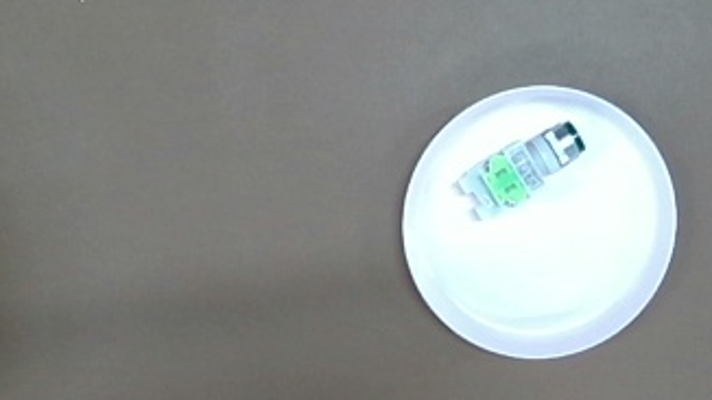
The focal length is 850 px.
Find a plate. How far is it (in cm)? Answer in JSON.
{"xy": [542, 278], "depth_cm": 59.5}
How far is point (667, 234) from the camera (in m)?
0.575
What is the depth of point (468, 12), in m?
0.564
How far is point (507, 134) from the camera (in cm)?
57.0
